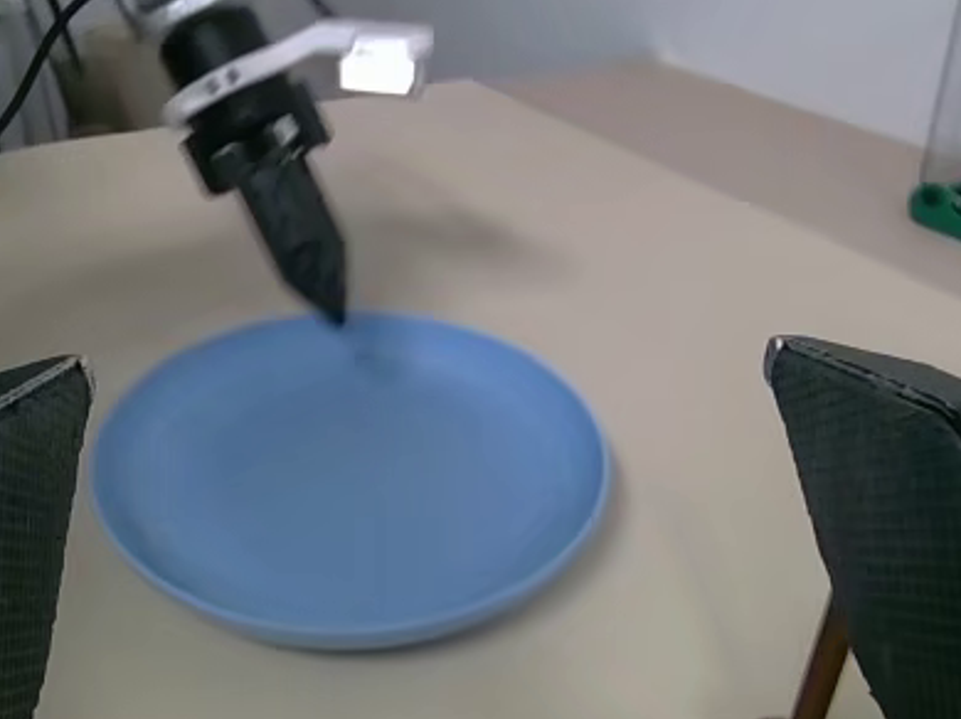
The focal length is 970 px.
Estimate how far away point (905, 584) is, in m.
0.078
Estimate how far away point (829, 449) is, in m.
0.090
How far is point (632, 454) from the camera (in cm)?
38.8
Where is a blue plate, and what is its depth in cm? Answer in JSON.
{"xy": [380, 481], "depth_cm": 36.8}
